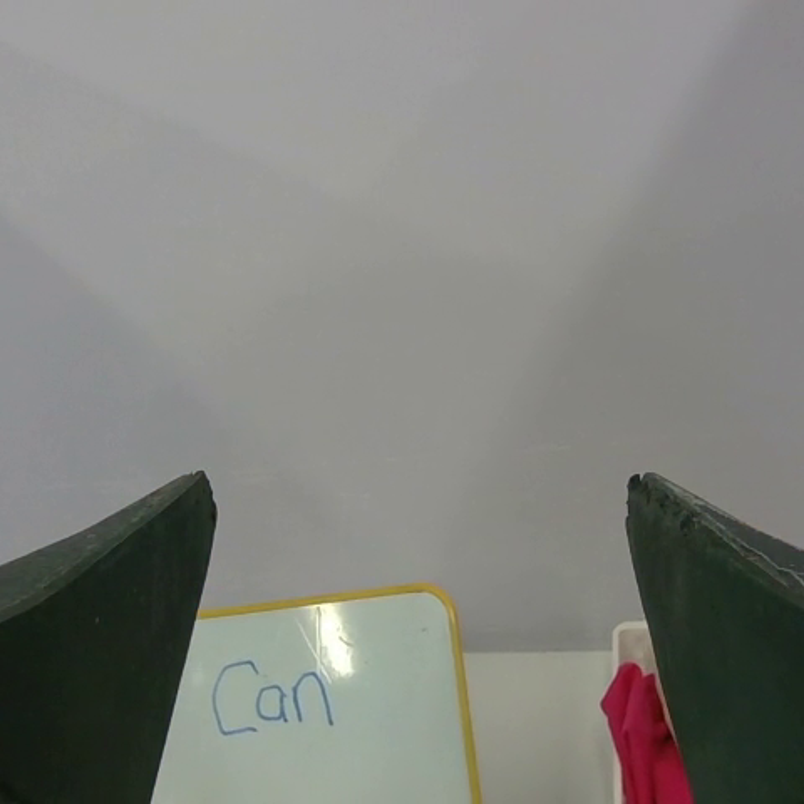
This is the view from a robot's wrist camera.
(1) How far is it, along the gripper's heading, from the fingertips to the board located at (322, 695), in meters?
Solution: 0.076 m
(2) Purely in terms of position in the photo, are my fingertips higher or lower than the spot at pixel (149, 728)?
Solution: higher
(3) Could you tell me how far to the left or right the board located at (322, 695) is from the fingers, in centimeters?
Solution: left 6.9 cm
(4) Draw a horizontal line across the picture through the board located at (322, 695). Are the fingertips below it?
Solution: no
